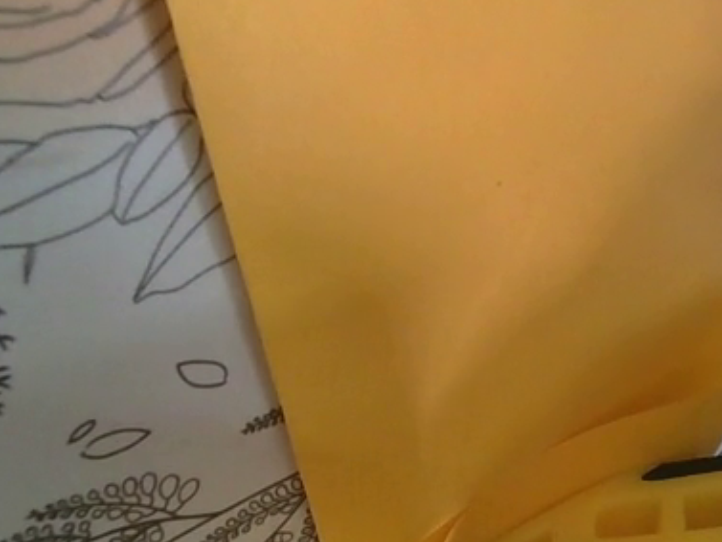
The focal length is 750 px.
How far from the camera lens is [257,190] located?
0.239ft

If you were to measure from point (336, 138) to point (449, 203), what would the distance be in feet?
0.06

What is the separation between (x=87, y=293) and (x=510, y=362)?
0.183 feet

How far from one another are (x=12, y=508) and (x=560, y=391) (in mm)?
73

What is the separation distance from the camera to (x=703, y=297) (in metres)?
0.12

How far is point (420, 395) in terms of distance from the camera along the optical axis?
91 millimetres

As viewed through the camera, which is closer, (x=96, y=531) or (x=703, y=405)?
(x=96, y=531)

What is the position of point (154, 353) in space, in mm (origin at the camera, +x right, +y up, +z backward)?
(-19, -8, -72)

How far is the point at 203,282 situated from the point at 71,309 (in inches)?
0.47

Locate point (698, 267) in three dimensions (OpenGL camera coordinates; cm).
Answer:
(5.6, 0.1, -11.8)

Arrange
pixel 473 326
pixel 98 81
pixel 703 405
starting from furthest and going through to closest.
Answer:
pixel 703 405, pixel 473 326, pixel 98 81

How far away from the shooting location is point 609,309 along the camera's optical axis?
4.30 inches

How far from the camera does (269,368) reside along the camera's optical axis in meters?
0.08

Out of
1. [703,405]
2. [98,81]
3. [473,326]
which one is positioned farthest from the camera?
[703,405]

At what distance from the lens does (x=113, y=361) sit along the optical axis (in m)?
0.07

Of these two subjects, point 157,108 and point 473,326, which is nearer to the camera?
point 157,108

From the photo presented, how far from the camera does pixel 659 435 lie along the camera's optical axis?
0.12 m

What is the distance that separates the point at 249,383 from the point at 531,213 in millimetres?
41

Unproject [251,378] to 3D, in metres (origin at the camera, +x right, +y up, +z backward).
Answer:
(-0.011, -0.011, -0.079)

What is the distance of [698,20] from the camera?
10.1cm

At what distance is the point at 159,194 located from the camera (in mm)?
68

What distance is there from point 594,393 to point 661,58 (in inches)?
1.98

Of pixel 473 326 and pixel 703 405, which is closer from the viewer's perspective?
pixel 473 326
